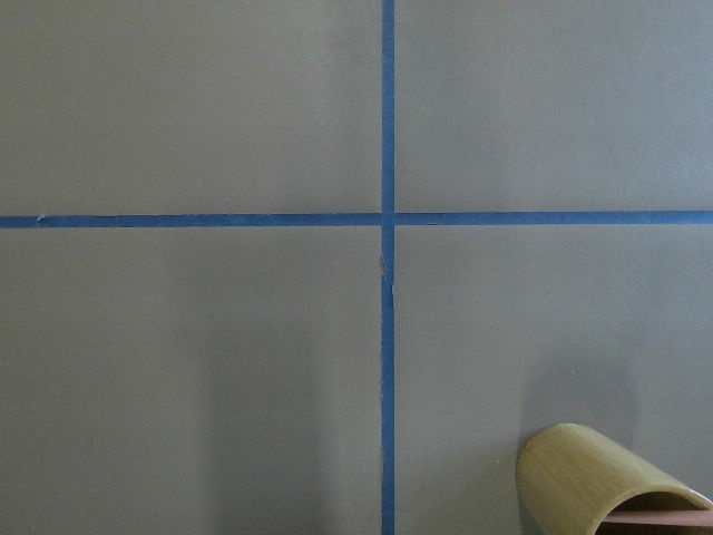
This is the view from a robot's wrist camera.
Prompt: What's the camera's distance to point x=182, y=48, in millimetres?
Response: 428 mm

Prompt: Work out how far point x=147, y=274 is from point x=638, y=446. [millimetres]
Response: 406 mm

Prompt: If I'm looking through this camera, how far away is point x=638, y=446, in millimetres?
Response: 392 mm

